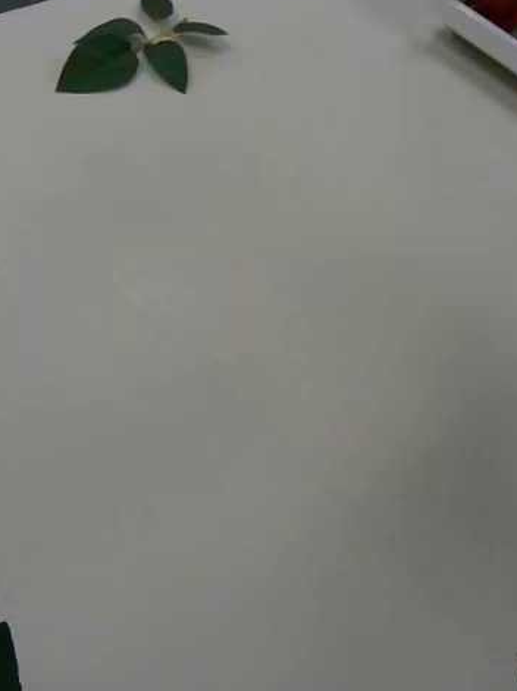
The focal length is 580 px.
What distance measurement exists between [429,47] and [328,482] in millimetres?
490

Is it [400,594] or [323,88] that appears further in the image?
[323,88]

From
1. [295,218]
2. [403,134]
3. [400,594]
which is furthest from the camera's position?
[403,134]

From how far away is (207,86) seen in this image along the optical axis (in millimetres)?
478

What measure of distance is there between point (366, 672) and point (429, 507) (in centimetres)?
9.6

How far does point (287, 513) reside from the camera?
30.8 cm

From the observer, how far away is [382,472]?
333 mm

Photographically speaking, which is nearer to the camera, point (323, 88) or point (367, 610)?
point (367, 610)

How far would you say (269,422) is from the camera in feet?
1.096

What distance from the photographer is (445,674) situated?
283 millimetres

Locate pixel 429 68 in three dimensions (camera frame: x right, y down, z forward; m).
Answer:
(0.171, -0.276, 0.569)

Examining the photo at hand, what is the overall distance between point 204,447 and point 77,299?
0.119 metres

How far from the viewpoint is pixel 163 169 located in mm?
418

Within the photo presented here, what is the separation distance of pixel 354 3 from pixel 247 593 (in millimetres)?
586

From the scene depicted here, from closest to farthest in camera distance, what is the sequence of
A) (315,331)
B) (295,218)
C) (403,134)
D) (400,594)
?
(400,594) < (315,331) < (295,218) < (403,134)

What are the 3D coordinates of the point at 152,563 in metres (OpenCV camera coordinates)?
(-0.052, 0.107, 0.281)

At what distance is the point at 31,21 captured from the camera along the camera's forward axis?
0.469 meters

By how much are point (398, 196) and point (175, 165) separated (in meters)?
0.177

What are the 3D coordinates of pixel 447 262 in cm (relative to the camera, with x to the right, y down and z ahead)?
(14.3, -6.3, 43.5)

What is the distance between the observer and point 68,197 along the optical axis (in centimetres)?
38.5

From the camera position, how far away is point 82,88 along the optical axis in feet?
1.443

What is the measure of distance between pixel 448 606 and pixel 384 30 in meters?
0.545
